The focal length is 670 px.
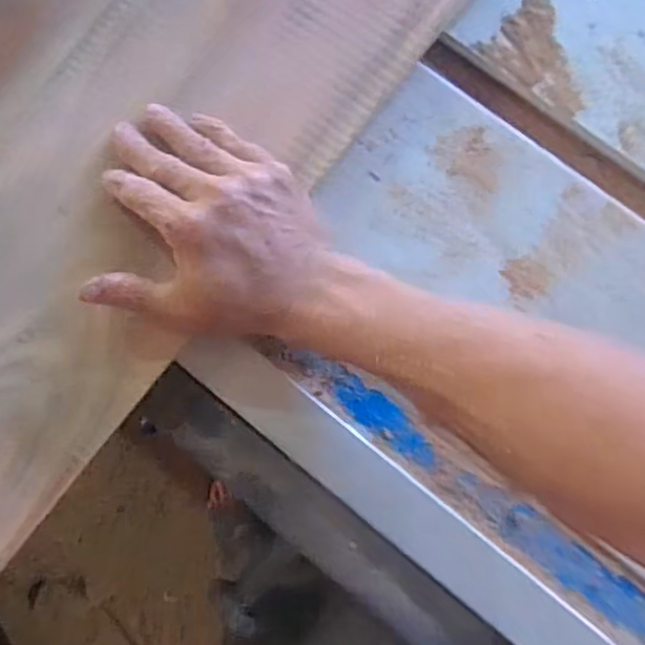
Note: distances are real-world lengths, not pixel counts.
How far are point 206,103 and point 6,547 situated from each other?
31.1 centimetres

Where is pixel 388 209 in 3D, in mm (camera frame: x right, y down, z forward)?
(40, -76, 450)

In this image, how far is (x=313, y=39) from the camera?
435 mm

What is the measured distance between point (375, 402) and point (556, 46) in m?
0.263

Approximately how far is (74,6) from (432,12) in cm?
23.8

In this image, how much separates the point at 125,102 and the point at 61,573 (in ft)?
3.496

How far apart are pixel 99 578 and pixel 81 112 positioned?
1054 mm

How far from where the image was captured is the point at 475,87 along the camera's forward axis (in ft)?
1.528

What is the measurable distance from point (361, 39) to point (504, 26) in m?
0.097

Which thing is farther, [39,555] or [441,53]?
[39,555]

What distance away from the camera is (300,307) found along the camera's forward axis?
383 millimetres

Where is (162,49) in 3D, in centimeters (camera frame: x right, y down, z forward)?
(-10.8, -18.4, 42.7)

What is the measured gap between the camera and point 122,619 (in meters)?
1.240

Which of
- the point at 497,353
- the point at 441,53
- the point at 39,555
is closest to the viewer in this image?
the point at 497,353

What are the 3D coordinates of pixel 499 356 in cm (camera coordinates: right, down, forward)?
(8.2, 1.4, 34.7)

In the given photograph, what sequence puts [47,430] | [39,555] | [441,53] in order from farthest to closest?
1. [39,555]
2. [441,53]
3. [47,430]

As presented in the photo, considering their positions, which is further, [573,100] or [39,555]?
[39,555]

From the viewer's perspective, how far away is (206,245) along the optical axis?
0.375m

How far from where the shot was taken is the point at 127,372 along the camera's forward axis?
41.7 cm

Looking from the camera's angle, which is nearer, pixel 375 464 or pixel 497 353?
pixel 497 353

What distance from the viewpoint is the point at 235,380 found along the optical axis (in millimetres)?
442

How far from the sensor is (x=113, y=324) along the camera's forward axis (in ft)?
1.360

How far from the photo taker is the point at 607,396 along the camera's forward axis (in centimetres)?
32.2
